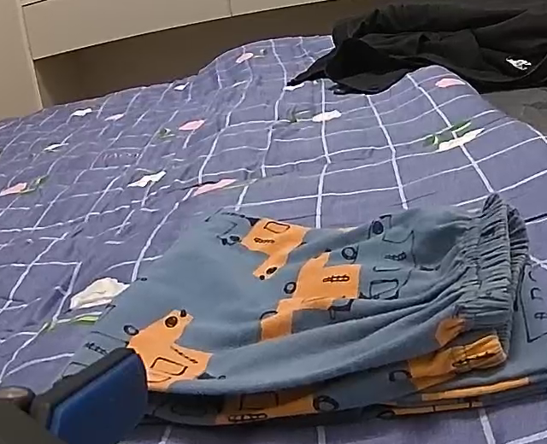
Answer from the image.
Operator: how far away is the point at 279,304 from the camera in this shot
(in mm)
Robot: About 330 mm
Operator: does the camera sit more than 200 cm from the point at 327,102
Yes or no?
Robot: No
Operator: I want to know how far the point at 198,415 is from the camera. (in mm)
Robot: About 264 mm
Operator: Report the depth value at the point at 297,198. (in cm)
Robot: About 53.4 cm
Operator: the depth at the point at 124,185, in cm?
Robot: About 73.7 cm
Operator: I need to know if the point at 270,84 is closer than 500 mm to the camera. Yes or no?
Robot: No
